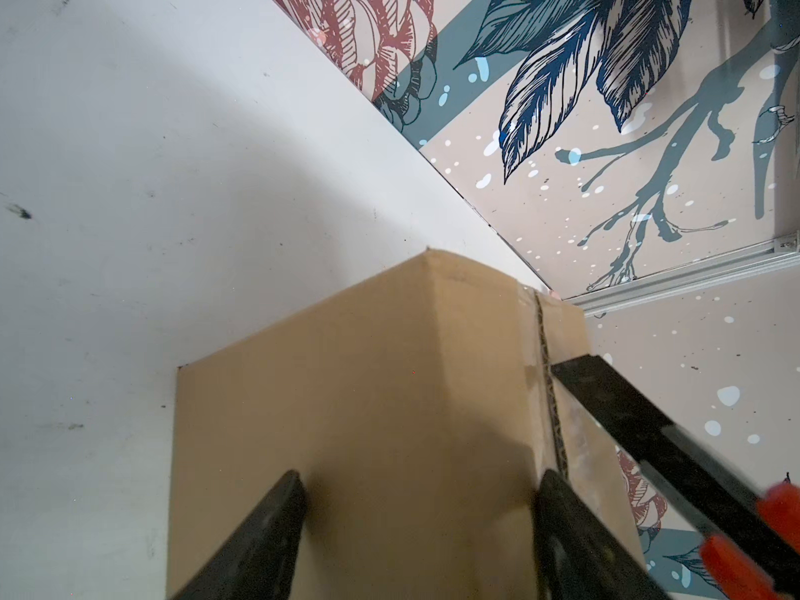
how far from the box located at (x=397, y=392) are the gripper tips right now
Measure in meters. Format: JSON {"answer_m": 0.034}
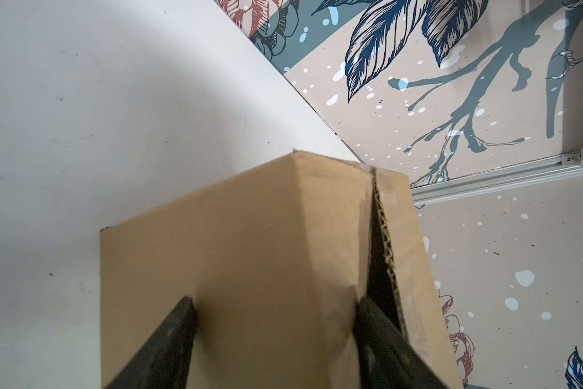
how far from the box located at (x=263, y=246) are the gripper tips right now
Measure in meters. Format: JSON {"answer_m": 0.036}
